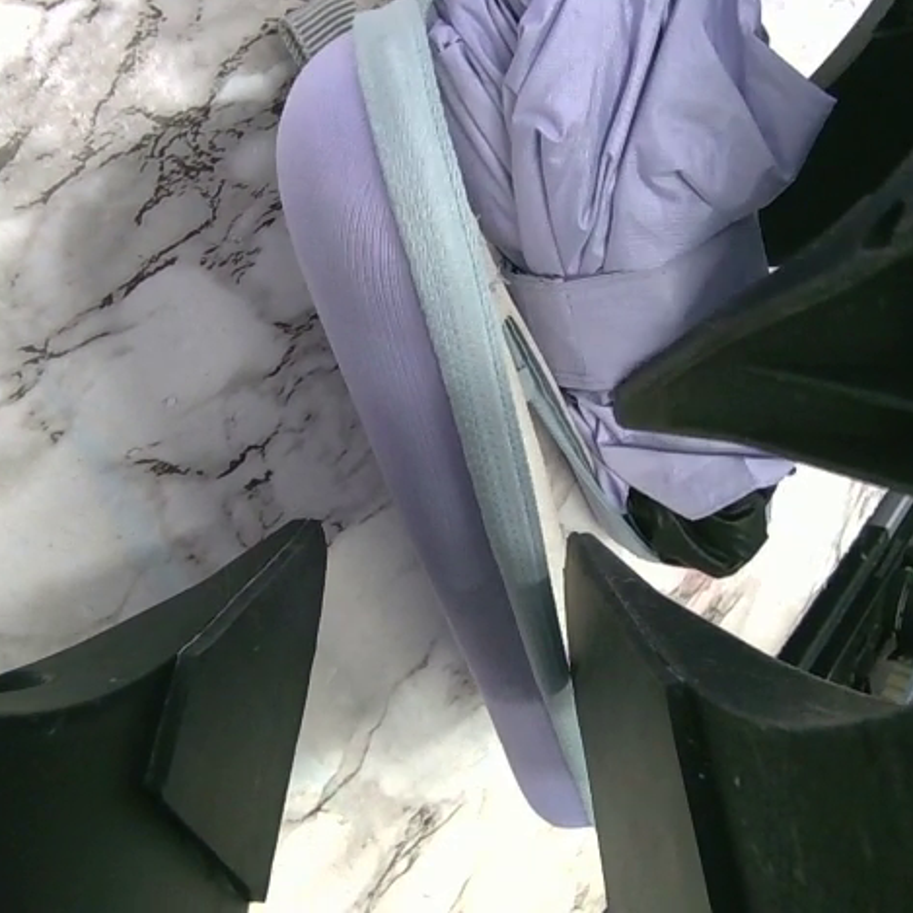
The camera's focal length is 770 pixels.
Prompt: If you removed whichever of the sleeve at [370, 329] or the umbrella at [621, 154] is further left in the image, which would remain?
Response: the umbrella

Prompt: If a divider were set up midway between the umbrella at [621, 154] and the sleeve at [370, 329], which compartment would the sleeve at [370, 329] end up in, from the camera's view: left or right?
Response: left

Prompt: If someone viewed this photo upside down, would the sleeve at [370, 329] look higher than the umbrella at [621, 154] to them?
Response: yes

